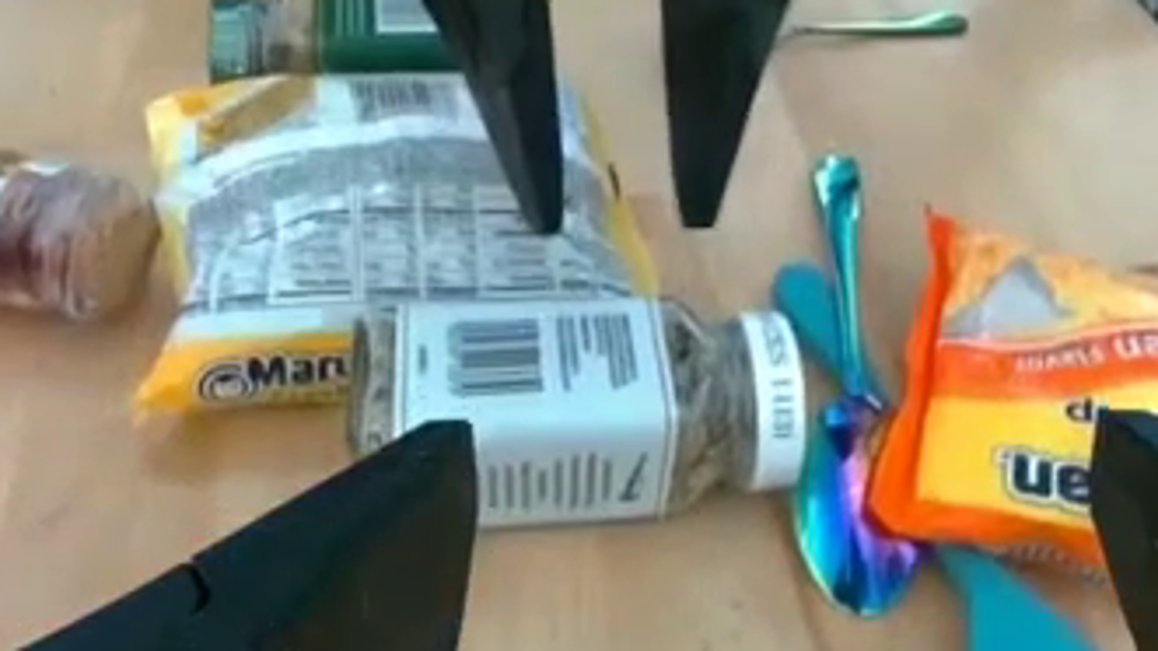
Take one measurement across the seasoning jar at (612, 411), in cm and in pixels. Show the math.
True size ≈ 10.6 cm
Edges: (351, 411), (806, 411)
Size in the image = 806 - 351 = 455 px
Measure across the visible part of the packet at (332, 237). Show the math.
True size ≈ 12.7 cm
Edges: (165, 250), (629, 214)
Size in the image = sqrt((629 - 165)^2 + (250 - 214)^2) = 465 px
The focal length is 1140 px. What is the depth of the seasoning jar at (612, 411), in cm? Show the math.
Distance = focal length * true size / size in the image = 1140 * 10.6 / 455 = 26.6 cm
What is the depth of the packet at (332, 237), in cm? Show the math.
Distance = focal length * true size / size in the image = 1140 * 12.7 / 465 = 31.1 cm
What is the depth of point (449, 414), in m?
0.25
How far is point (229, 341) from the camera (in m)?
0.28
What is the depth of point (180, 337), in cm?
27.7
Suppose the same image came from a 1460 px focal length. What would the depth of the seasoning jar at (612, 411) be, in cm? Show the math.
Distance = focal length * true size / size in the image = 1460 * 10.6 / 455 = 34.0 cm
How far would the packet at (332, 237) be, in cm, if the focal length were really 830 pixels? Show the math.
Distance = focal length * true size / size in the image = 830 * 12.7 / 465 = 22.7 cm
